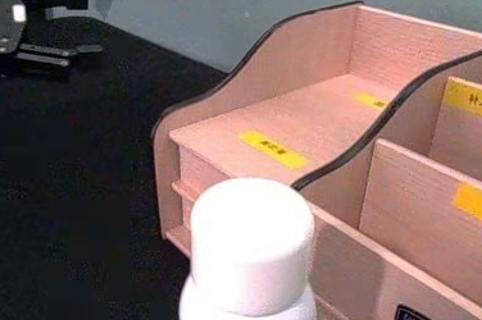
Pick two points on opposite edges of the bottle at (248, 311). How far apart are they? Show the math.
Real size ≈ 4.1 cm
Edge pixels: (180, 311), (314, 311)
Apparent size = 314 - 180 = 134 px
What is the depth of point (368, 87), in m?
0.379
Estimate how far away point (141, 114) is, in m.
0.535
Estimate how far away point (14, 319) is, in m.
0.297
